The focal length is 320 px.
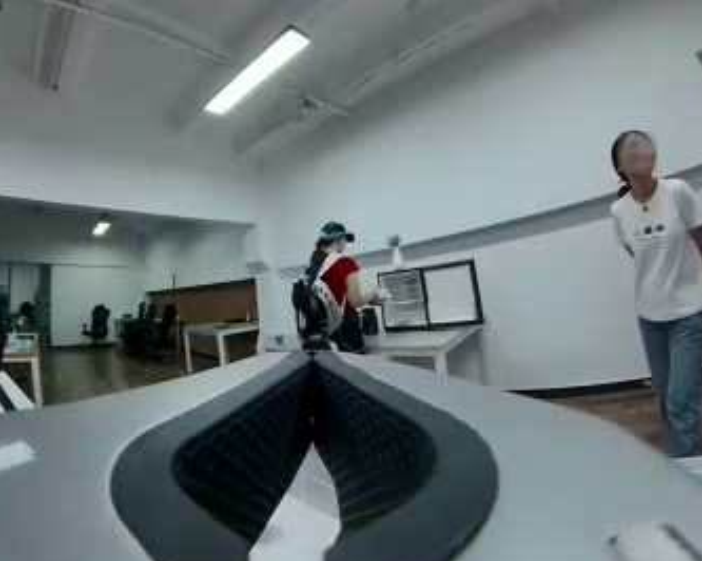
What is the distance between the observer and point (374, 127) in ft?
9.343

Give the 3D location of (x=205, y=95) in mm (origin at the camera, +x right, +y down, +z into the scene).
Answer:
(-1490, -1827, 2649)

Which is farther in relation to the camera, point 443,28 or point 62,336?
point 62,336

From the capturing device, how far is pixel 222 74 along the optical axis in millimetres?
2480

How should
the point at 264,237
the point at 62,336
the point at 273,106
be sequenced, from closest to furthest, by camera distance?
the point at 273,106
the point at 264,237
the point at 62,336

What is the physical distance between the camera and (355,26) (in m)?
2.040

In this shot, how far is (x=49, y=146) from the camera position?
201.5 centimetres

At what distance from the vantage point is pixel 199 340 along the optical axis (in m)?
5.445

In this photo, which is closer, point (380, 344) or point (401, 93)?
point (380, 344)

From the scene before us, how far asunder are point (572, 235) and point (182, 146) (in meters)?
3.883

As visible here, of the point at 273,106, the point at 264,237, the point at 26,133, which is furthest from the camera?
the point at 264,237

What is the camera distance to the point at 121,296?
16.578 feet

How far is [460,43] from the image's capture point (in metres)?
2.120

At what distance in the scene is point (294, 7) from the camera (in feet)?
5.738

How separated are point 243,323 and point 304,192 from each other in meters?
2.122

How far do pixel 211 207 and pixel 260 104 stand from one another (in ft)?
4.427

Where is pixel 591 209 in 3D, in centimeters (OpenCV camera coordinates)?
(169.4, -39.6, 195.7)

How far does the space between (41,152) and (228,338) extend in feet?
11.708

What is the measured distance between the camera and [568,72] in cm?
177.9

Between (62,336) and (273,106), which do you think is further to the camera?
(62,336)

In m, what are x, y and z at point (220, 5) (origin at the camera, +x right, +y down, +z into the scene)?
(-0.984, -2.046, 1.688)

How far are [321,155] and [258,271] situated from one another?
1765 millimetres

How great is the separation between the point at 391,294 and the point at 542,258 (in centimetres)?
116.6
